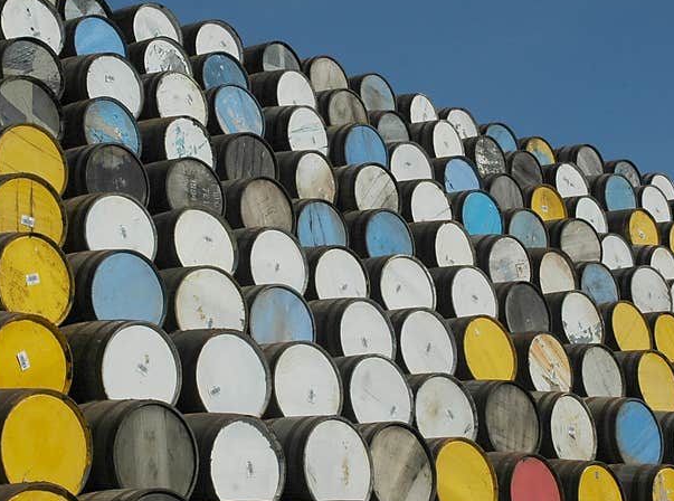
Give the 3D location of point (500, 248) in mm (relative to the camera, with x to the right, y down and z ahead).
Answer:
(1431, -15, 11748)

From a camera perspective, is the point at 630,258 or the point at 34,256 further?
the point at 630,258

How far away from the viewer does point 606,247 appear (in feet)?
44.9

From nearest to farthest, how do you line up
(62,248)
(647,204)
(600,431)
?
1. (62,248)
2. (600,431)
3. (647,204)

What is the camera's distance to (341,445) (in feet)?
25.5

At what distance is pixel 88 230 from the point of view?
828 centimetres

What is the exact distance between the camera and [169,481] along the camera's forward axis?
22.2 ft

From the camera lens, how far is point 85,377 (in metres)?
7.17

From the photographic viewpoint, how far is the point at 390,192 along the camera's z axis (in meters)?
11.4

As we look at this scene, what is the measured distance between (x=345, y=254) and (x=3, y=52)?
2.90 m

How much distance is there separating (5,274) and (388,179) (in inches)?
191

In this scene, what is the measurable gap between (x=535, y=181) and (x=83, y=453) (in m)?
8.72

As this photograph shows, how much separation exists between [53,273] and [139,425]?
1.20 m

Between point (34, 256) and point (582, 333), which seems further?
point (582, 333)

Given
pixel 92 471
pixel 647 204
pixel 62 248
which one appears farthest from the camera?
pixel 647 204

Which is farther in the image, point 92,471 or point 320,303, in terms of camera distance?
point 320,303

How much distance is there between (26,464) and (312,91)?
6689 millimetres

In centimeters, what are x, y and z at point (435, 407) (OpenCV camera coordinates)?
(67, 107, 913)

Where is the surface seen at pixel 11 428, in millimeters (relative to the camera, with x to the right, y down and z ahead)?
(-1511, 829, 6127)

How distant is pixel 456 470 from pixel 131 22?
5135mm

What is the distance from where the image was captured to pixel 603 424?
33.9 feet

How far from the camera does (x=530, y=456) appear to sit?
9077mm

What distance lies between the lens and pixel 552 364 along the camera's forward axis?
35.1ft
